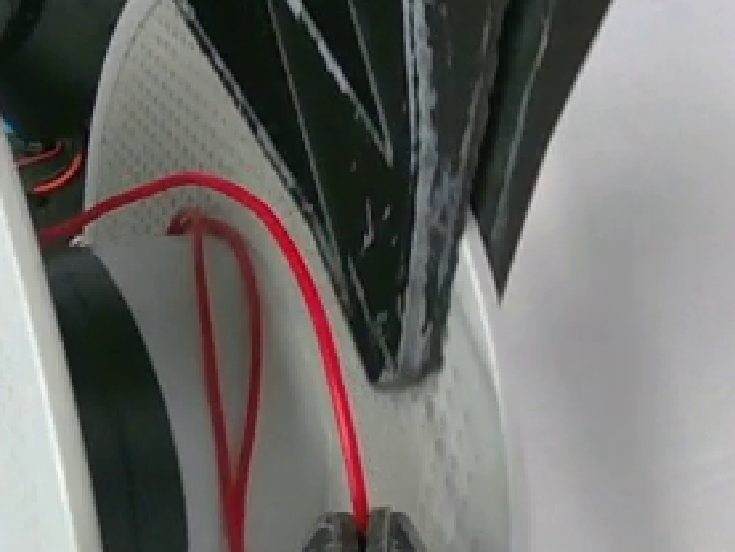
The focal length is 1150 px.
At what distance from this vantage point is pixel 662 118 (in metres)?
0.402

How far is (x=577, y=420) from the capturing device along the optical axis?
0.368 metres

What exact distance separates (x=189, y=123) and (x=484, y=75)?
3.93 inches

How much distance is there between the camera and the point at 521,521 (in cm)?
16.7

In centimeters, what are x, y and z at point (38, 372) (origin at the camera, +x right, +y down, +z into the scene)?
(-4.0, 1.2, 14.0)

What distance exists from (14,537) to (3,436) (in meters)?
0.016

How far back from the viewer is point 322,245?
187mm

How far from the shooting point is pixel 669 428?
14.02 inches

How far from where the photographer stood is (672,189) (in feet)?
1.278

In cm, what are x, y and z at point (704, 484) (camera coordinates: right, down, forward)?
(10.3, 6.4, 34.5)

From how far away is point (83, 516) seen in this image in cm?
13.8

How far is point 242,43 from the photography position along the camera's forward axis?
0.185 metres

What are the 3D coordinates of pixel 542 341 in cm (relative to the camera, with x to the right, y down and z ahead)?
(5.9, 2.2, 38.5)

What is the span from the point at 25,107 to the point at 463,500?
0.349 metres

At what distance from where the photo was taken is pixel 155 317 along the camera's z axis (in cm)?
22.1
